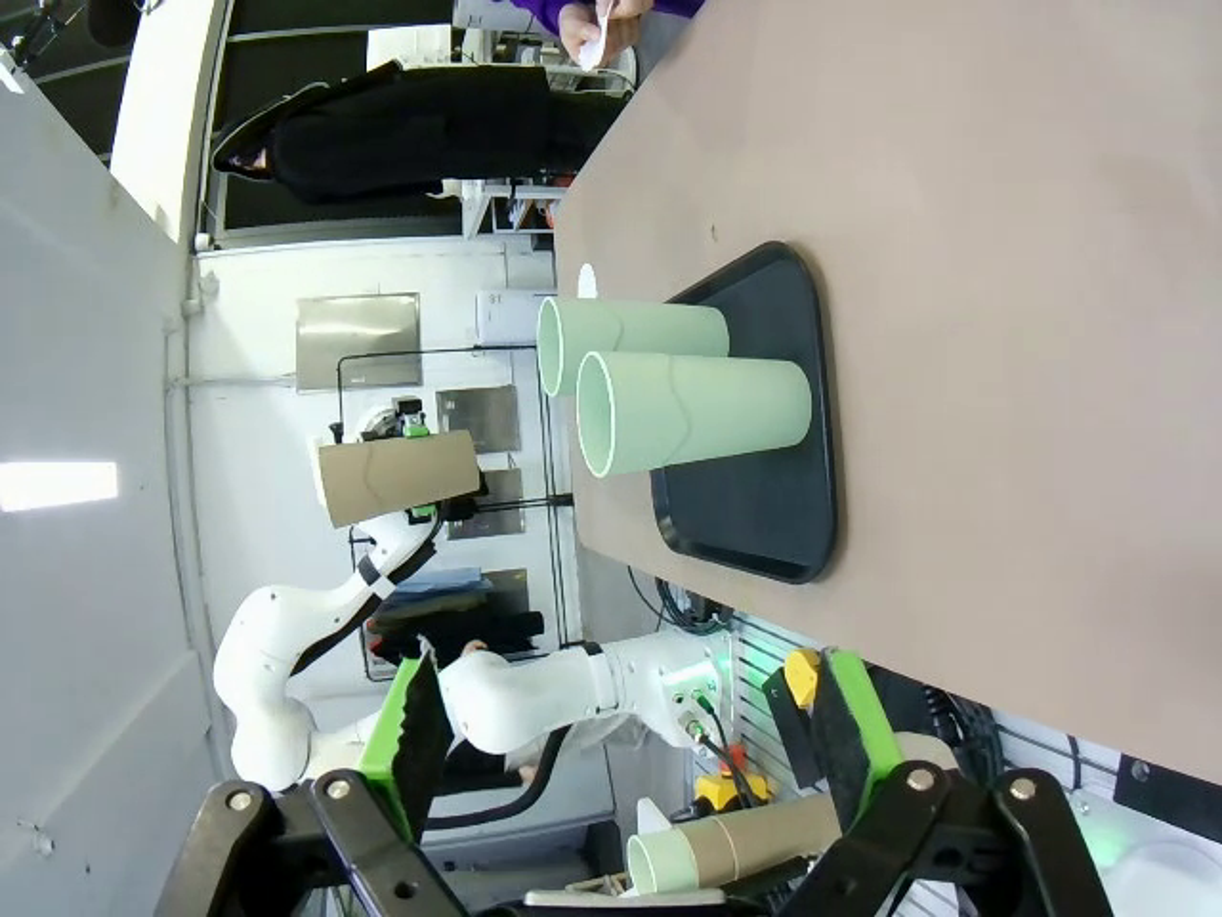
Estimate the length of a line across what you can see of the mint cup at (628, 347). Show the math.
Real size ≈ 17.1 cm
Endpoints: (537, 347), (728, 347)
Size in the image = 728 − 537 = 191 px
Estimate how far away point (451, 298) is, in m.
4.19
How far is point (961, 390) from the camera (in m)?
0.35
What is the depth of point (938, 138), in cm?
33.6
